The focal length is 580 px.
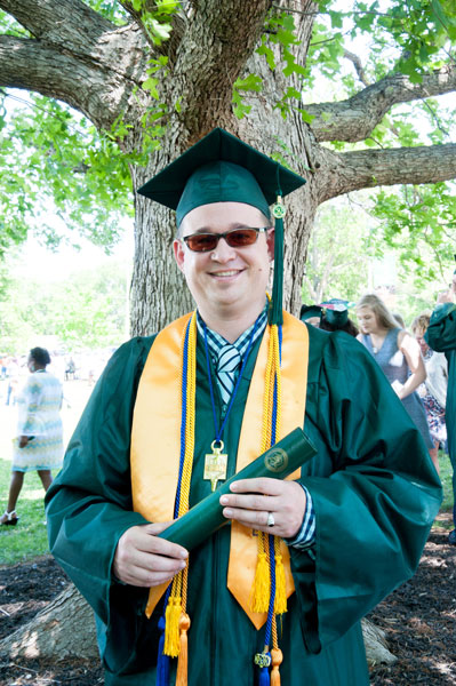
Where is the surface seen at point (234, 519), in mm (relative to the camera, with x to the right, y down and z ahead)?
(17, 449, 1487)

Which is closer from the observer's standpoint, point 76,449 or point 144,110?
point 76,449

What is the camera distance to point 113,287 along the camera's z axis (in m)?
77.2

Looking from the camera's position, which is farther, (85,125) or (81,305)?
(81,305)

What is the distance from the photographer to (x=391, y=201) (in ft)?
16.9

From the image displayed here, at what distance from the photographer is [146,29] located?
2.42m

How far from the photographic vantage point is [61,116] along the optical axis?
460cm

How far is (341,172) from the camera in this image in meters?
3.91

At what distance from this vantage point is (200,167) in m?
1.88

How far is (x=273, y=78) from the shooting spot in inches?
140

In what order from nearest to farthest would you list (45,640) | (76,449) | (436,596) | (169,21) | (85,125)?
(76,449) < (169,21) < (45,640) < (436,596) < (85,125)

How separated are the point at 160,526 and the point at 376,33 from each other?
19.8 feet

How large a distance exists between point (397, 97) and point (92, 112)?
8.03 feet

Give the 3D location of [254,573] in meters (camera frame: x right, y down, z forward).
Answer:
(0.07, 0.60, 1.51)

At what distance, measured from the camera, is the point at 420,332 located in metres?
6.97

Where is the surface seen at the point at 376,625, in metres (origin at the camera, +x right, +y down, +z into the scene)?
(0.93, 1.77, 3.65)

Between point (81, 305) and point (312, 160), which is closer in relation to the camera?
point (312, 160)

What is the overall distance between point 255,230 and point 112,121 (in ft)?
7.00

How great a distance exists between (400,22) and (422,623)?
11.3ft

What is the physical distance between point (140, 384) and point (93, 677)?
2087 millimetres

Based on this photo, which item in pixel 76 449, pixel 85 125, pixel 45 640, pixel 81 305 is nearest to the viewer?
pixel 76 449

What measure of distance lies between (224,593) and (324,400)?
1.94 feet

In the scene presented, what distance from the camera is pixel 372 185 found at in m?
4.11
